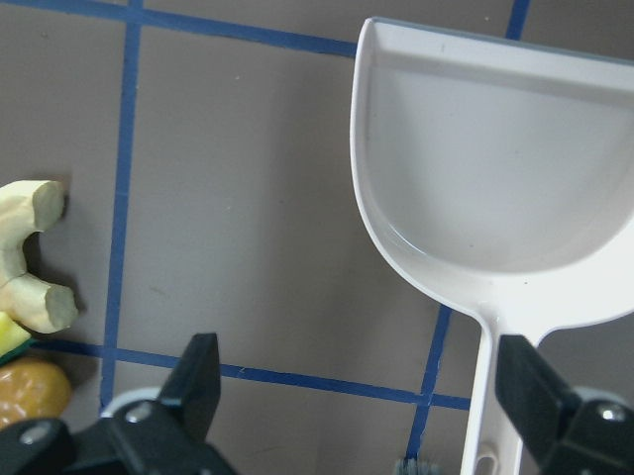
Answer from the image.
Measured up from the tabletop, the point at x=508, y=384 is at 18.6 centimetres.
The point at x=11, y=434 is 22.6 centimetres above the tabletop.
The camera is 30.8 centimetres above the tabletop.
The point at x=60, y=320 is 1.6 centimetres above the tabletop.
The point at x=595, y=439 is 22.3 centimetres above the tabletop.
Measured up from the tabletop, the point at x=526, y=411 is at 19.8 centimetres.
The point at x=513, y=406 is 19.1 centimetres above the tabletop.
